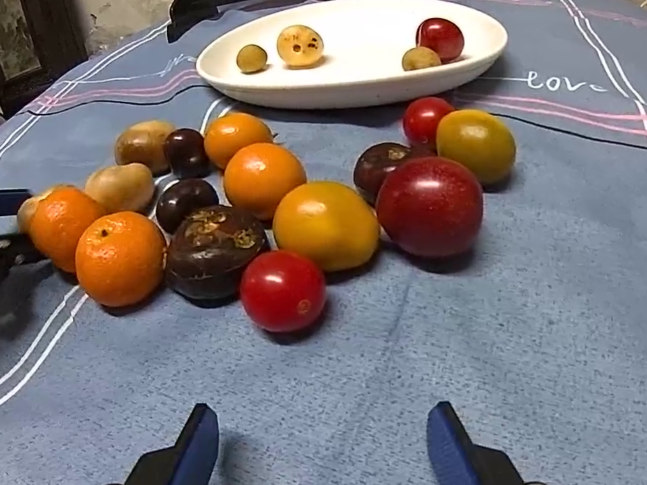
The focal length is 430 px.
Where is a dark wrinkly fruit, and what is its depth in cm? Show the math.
Pixel: (216, 242)
Edges: (185, 296), (239, 210)
Size in pixels = √((239 − 185)² + (296 − 210)²) = 102 px
Actual size ≈ 4.2 cm
Distance = focal length × actual size ÷ size in pixels = 430 × 4.2 ÷ 102 = 17.7 cm
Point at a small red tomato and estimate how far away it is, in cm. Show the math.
Pixel: (282, 292)
Edges: (239, 291), (324, 291)
Size in pixels = 324 − 239 = 85 px
Actual size ≈ 2.9 cm
Distance = focal length × actual size ÷ size in pixels = 430 × 2.9 ÷ 85 = 14.7 cm
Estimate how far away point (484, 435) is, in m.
0.122
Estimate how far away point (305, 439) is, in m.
0.130
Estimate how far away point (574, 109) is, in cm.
23.5
